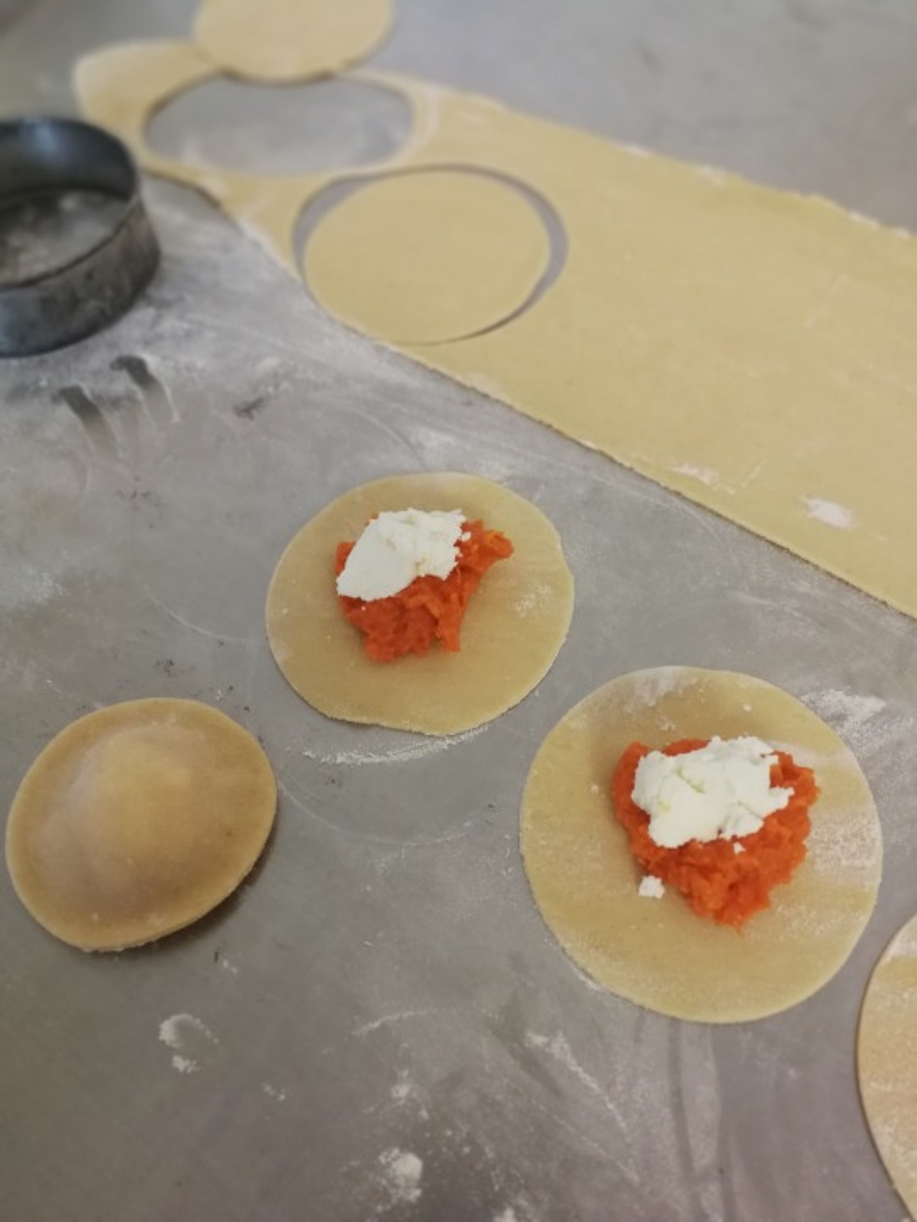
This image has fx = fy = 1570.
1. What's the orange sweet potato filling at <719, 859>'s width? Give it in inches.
1.8 in wide.
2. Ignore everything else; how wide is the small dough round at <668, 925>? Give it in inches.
About 3.7 in.
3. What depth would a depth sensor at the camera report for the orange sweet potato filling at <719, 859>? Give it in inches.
15.3 in from the camera.
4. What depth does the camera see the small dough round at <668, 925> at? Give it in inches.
I'd estimate 15.5 in.
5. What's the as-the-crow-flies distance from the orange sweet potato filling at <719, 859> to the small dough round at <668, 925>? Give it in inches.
Approximately 0.9 in.
